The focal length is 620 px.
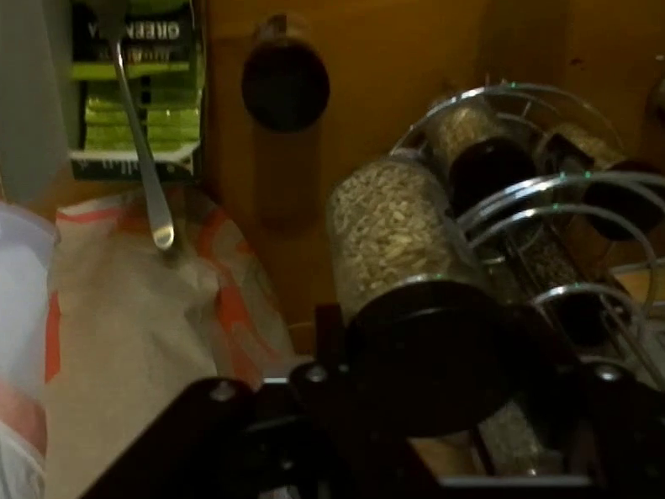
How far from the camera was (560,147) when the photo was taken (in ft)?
1.238

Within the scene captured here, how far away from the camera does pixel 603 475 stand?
0.090 meters

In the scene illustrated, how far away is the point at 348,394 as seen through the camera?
0.117 metres

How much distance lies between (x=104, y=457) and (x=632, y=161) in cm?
29.4

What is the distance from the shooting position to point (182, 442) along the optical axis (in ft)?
0.333

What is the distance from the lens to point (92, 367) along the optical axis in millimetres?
271

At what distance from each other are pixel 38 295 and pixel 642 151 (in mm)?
412

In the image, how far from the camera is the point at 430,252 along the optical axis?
17.1 cm

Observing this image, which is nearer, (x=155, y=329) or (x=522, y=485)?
(x=522, y=485)

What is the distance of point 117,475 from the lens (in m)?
0.094

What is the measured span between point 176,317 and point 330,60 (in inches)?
7.68

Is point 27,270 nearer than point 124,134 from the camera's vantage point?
No

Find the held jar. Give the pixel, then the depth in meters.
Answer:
[395,228], 0.185 meters

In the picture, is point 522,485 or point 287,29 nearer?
point 522,485

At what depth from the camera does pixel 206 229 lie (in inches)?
15.62

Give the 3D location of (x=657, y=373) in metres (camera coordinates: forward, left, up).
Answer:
(0.296, -0.154, -0.059)

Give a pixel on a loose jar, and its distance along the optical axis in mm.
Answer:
[287, 80], 303 mm

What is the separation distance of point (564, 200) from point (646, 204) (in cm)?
3.7

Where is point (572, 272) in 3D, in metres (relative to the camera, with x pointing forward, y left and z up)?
(0.390, -0.150, -0.014)
